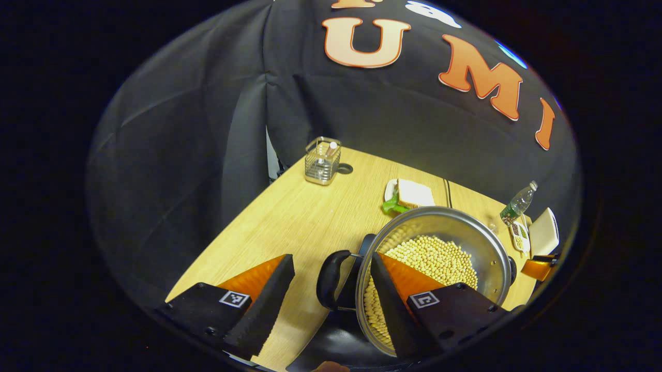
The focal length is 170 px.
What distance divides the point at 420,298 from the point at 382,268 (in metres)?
0.05

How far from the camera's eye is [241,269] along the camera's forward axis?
245 mm

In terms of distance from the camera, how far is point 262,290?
0.08 metres

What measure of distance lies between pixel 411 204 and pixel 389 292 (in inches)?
12.64

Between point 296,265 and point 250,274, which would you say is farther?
point 296,265

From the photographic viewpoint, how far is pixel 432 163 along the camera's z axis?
1.844 feet

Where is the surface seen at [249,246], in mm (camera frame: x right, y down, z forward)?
(-164, 131, 291)

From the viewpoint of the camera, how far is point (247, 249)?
28.3 cm

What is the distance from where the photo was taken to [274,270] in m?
0.11

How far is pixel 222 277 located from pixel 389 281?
0.967ft

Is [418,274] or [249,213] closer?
[418,274]

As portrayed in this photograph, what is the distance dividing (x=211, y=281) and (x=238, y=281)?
231 mm

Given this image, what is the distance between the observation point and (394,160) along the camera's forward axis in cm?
63.3

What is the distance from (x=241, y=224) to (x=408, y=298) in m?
0.36

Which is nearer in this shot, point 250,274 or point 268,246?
point 250,274

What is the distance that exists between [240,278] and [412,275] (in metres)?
0.13

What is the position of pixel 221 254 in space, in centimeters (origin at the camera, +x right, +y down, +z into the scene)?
(-22.2, 15.1, 25.8)

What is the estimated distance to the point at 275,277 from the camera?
10.2cm

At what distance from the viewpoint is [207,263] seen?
23.3 centimetres

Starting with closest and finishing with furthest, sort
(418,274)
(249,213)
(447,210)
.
(418,274) → (447,210) → (249,213)

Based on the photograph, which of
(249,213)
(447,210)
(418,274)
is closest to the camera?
(418,274)

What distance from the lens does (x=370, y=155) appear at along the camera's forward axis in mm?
653

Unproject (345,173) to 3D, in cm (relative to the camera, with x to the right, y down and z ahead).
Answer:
(4.9, -5.8, 52.1)
